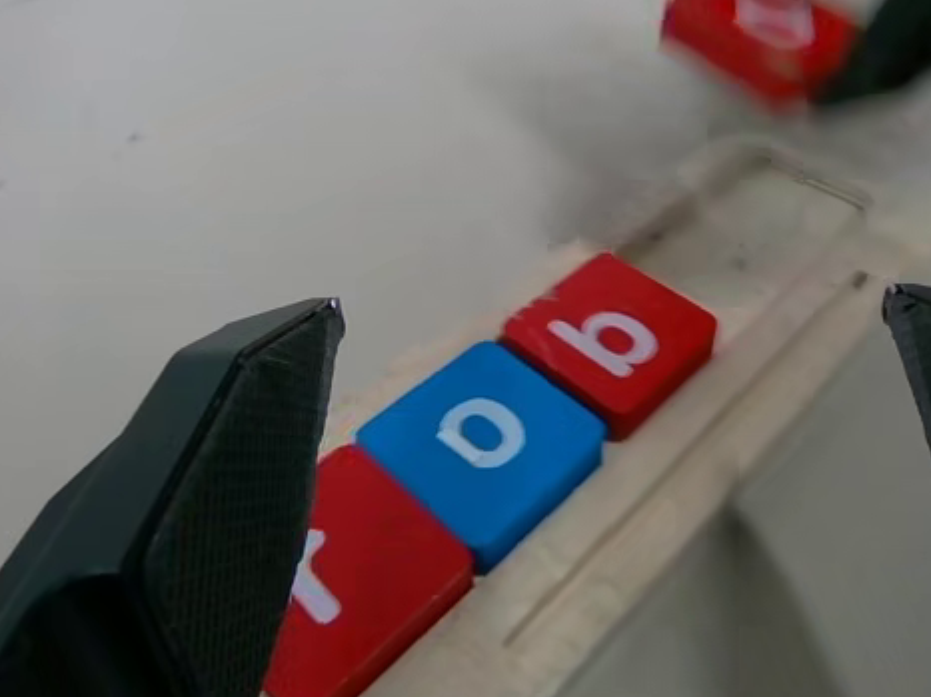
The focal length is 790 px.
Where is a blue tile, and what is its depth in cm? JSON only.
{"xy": [488, 444], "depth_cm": 12.7}
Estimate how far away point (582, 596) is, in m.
0.12
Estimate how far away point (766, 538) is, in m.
0.13
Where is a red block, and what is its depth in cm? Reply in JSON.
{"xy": [612, 334], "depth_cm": 14.5}
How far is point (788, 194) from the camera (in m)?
0.19
